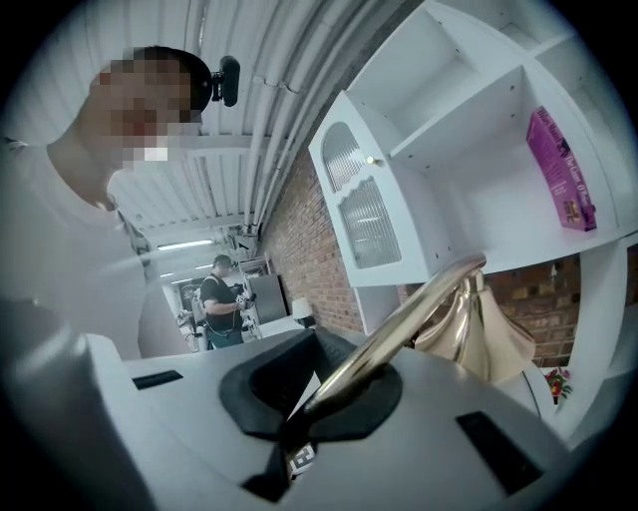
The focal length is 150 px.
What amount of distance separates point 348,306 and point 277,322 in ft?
4.72

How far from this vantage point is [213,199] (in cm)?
223.9

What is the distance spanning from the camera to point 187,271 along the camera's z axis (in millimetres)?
2939

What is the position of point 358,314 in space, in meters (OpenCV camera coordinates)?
(0.303, 0.446, 1.034)

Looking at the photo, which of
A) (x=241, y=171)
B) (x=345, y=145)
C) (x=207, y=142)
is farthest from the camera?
(x=241, y=171)

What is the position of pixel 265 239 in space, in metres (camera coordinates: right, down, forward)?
(-1.166, -0.336, 3.319)

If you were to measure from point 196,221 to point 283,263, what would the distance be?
6.980 ft

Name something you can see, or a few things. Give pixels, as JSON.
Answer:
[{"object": "person", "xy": [221, 299]}, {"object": "thin gold stem", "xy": [399, 329]}, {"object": "gold cone", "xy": [480, 338]}]

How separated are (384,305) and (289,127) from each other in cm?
159.1

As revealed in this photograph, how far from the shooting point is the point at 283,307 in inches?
98.84

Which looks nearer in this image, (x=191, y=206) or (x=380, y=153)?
(x=380, y=153)

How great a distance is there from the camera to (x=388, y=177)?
1.088ft

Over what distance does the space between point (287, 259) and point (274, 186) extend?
41.09 inches

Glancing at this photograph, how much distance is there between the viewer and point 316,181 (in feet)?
3.92

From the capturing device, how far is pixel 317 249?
138.2 cm

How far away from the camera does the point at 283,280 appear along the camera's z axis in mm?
2590

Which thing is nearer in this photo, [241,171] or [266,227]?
[241,171]

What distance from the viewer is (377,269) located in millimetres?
428
